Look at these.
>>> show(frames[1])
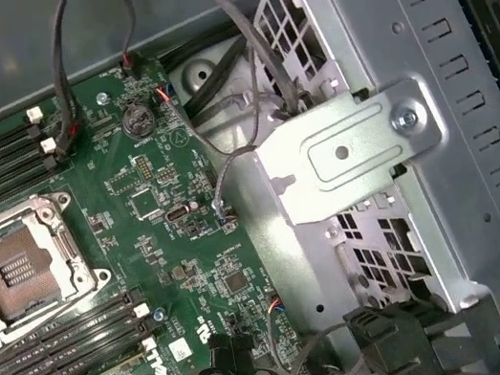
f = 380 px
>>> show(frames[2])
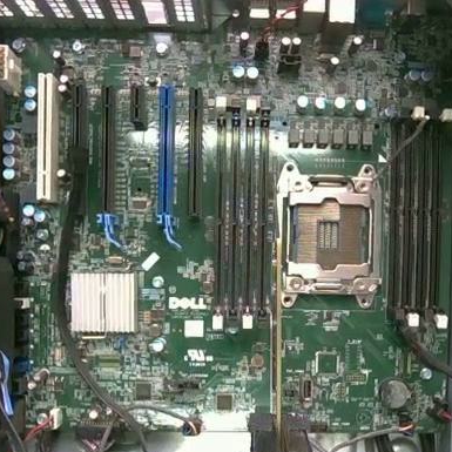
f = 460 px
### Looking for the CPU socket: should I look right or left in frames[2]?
Right

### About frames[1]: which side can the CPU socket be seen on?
Left

